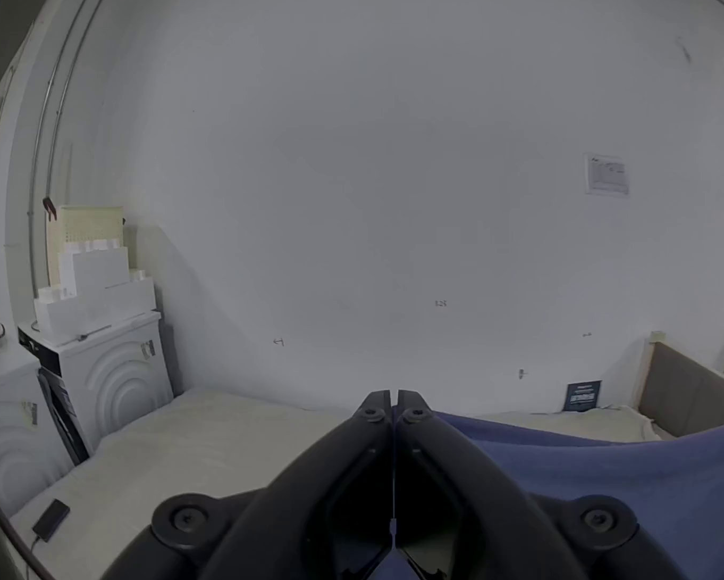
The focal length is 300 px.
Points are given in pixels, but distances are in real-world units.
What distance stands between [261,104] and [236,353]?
1.078 m

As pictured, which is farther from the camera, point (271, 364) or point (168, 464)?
point (271, 364)

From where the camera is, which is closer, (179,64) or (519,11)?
(519,11)

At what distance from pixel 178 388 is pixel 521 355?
5.504ft

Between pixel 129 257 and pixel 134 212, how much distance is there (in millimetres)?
245

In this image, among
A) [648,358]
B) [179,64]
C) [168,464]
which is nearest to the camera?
[168,464]

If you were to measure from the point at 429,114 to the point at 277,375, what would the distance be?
1214mm

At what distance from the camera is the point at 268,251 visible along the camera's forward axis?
1160 millimetres

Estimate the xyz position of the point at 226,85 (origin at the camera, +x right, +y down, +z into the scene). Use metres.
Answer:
(-0.645, -0.900, 1.073)

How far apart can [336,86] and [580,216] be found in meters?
1.059

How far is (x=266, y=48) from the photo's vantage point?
1.005 meters

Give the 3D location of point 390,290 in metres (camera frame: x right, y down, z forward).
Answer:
(0.102, 0.003, 1.089)

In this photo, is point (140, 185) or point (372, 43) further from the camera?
point (140, 185)

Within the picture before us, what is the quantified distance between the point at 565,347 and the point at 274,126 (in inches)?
57.27

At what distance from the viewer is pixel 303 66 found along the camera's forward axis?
0.993 m

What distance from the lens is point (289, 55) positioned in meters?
0.993

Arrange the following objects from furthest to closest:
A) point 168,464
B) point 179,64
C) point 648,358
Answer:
1. point 179,64
2. point 648,358
3. point 168,464

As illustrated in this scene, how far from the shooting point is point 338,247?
3.605 feet

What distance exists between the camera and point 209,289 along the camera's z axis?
1256mm

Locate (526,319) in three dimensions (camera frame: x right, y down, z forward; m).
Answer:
(0.605, 0.118, 1.006)

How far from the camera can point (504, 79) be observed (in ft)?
2.781

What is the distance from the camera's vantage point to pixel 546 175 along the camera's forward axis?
0.893 metres

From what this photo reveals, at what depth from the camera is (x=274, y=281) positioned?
1178 mm
